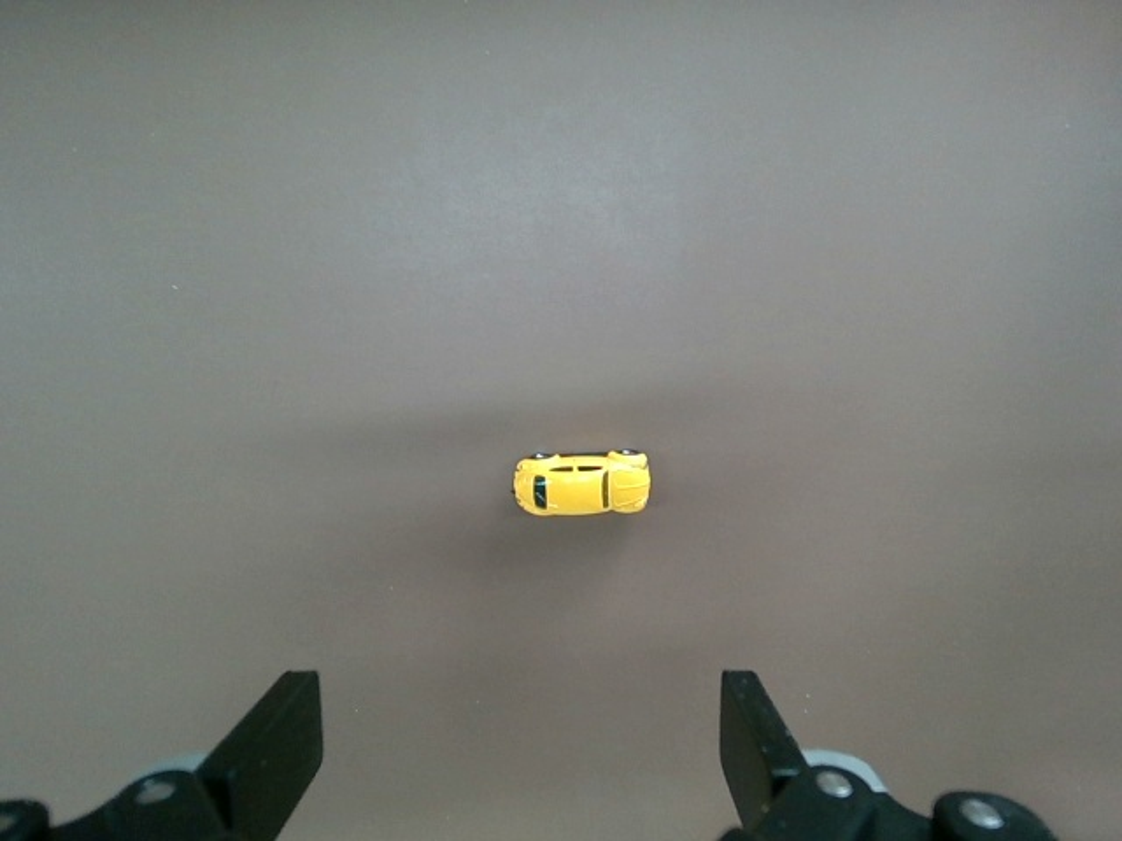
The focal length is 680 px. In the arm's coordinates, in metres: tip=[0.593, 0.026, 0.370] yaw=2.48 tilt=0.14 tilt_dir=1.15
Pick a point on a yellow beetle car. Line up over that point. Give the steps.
Yellow beetle car: pixel (581, 484)
Where the gripper would land: (536, 400)
Offset right in the image: about 0.032 m
Offset up in the image: about -0.059 m
Image right, in the arm's axes = (cos(yaw), sin(yaw)) = (cos(2.48), sin(2.48)) = (-0.789, 0.614)
Image up, in the arm's axes = (-sin(yaw), cos(yaw)) = (-0.614, -0.789)
Move = offset right * image right + offset up * image up = 0.032 * (-0.789, 0.614) + (-0.059) * (-0.614, -0.789) = (0.011, 0.066) m
Target = tip + move = (0.593, 0.026) + (0.011, 0.066) = (0.604, 0.092) m
Length of the move = sqrt(0.011^2 + 0.066^2) = 0.067 m
Lined up already (within 0.02 m)? 0.067 >= 0.02, so no
